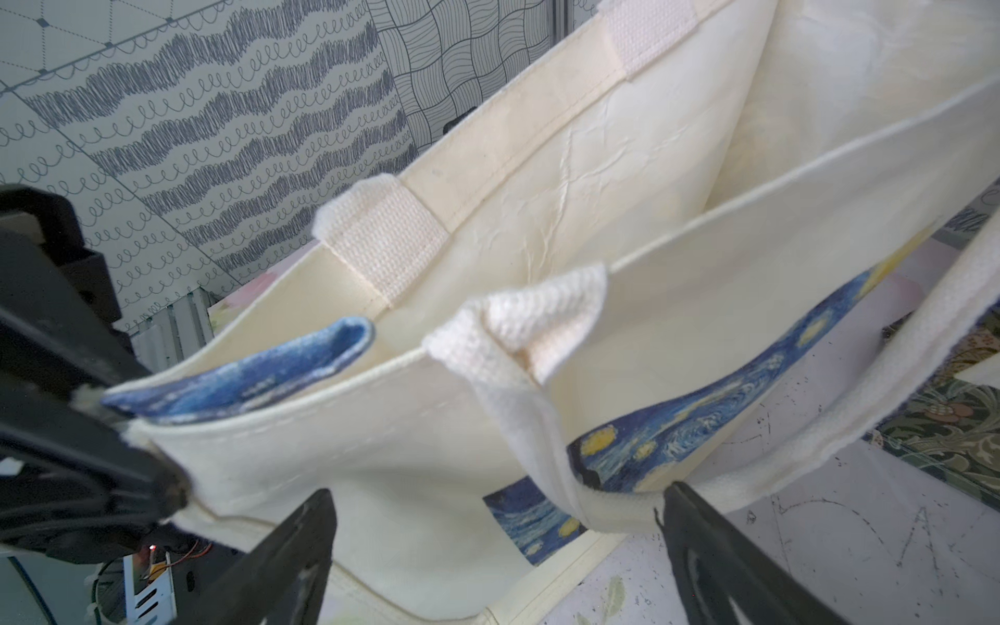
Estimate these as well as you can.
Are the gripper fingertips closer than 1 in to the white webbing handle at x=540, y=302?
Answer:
No.
